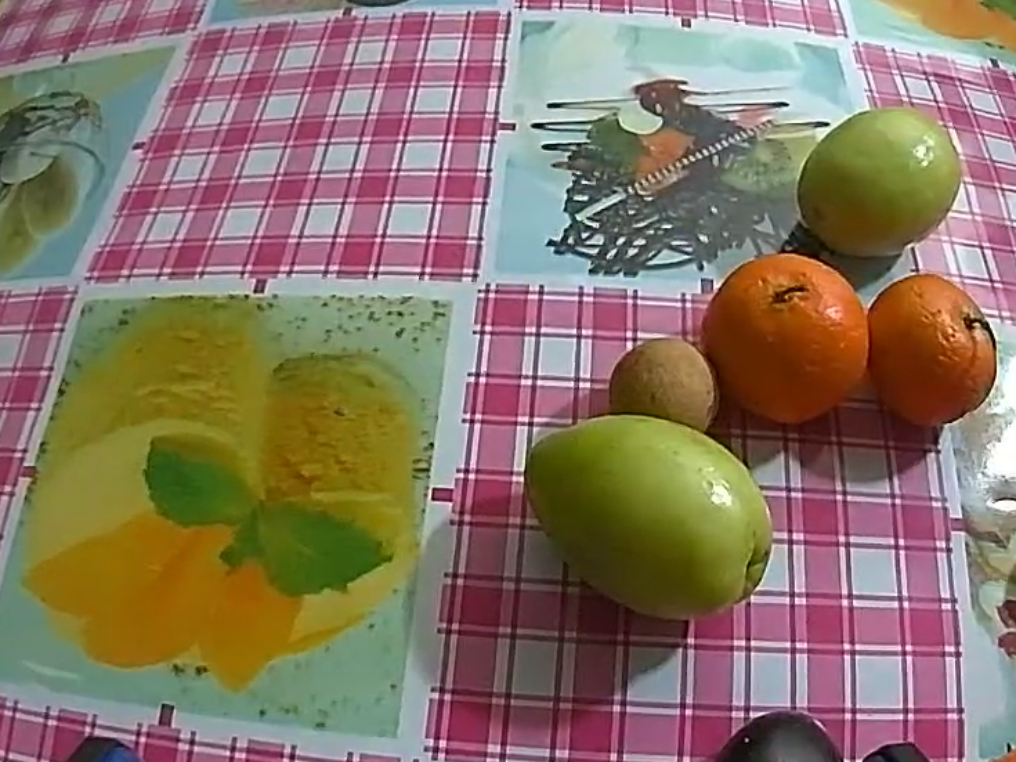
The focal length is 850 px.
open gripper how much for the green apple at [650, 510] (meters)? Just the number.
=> 0.040
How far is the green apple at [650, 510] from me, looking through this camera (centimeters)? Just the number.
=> 16.0
